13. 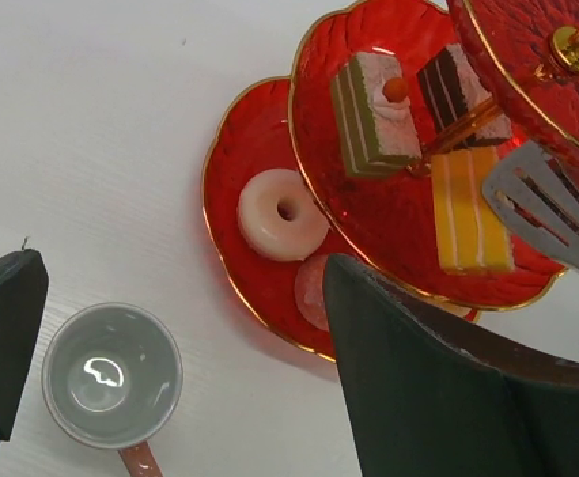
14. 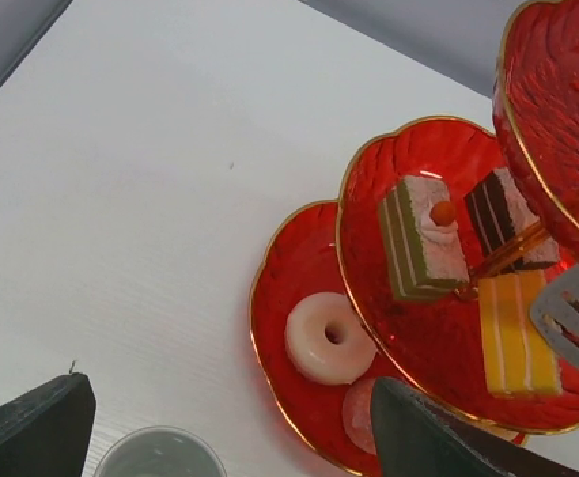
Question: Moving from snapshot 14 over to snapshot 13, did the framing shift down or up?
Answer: Down.

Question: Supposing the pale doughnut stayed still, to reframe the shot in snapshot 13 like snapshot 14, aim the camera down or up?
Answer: Up.

